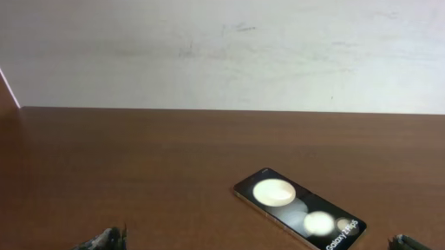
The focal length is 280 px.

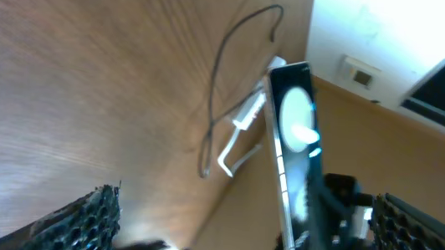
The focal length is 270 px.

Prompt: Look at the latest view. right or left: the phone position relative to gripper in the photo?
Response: Right

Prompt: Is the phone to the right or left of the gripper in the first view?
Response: Right

